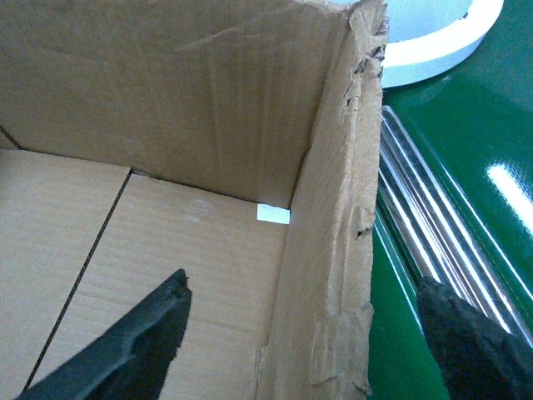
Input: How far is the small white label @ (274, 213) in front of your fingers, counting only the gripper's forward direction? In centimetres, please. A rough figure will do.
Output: 18 cm
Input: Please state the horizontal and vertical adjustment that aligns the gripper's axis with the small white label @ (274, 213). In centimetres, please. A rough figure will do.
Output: 1 cm left, 9 cm down
